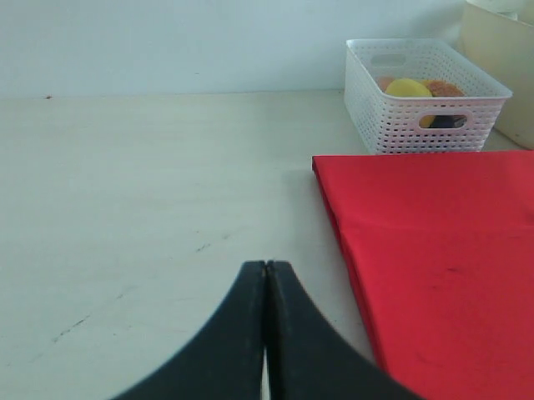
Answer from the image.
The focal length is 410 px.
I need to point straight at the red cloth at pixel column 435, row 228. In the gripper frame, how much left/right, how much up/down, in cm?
15.3 to the right, 10.1 down

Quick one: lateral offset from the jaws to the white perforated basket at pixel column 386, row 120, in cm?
13.4 to the right

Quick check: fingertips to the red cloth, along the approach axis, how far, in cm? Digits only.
23.8

